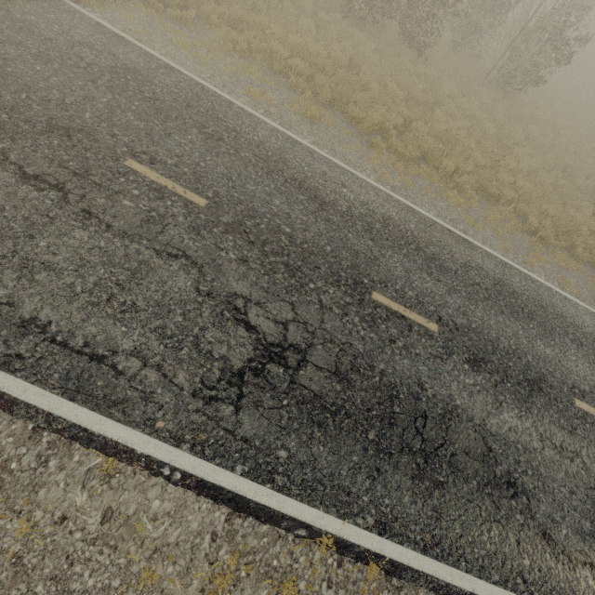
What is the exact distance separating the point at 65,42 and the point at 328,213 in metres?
6.45

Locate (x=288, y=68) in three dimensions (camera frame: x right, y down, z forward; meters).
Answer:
(-0.28, -7.23, 9.38)

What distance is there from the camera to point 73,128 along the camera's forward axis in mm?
5086

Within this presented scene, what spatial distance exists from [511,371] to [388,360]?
2.96 m

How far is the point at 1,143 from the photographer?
4.50m

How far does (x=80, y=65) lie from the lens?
19.4ft

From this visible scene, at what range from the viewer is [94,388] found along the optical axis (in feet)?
11.6

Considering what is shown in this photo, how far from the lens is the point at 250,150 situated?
6551 millimetres

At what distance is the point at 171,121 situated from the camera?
607 centimetres

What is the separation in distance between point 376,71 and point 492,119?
21.3 feet

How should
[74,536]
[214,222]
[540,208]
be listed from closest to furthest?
[74,536] → [214,222] → [540,208]

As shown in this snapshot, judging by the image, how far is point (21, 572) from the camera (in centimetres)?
279

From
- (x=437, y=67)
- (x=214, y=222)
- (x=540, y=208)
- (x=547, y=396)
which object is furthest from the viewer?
(x=437, y=67)

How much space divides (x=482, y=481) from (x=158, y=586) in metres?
4.63

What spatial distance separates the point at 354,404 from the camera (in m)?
4.52

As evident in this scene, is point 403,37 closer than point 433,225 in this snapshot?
No

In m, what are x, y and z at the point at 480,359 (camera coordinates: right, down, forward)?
(3.60, 1.22, 5.87)

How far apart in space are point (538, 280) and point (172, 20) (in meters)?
12.7

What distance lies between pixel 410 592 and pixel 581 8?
22.8 m

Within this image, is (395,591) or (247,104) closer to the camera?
(395,591)

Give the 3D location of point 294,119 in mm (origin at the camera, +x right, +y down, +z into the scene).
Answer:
(-90, -4928, 8234)

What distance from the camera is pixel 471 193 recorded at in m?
9.53

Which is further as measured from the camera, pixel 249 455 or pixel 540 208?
pixel 540 208
